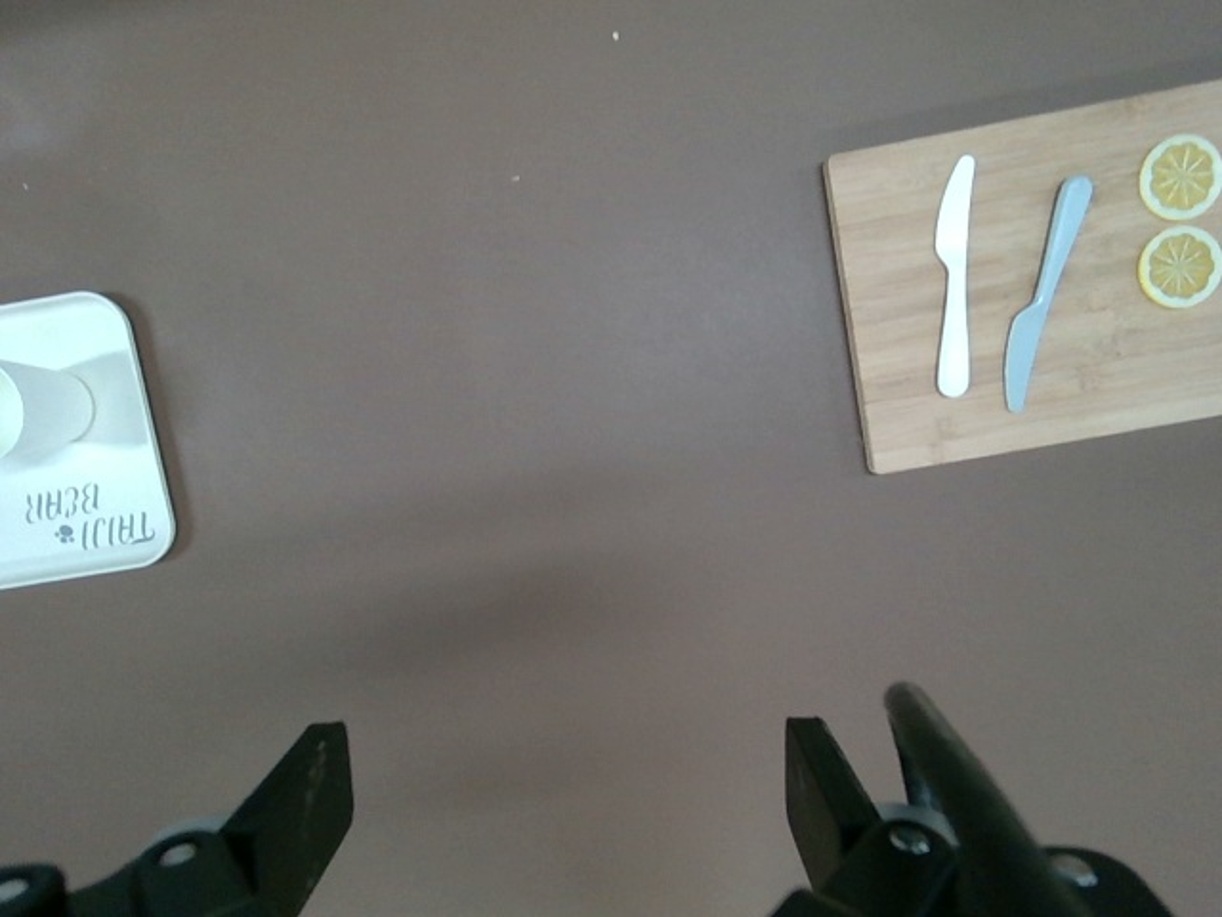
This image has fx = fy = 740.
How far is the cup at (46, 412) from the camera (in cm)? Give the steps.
Physical size ≈ 6.3 cm
Opposite edges: (46, 369), (46, 451)
Size in pixels = 451 - 369 = 82 px
Distance from the camera = focal length · physical size / size in pixels = 740 · 6.3 / 82 = 56.9 cm
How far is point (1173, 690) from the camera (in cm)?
58.0
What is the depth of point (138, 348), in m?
0.583
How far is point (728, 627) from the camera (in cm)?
58.8
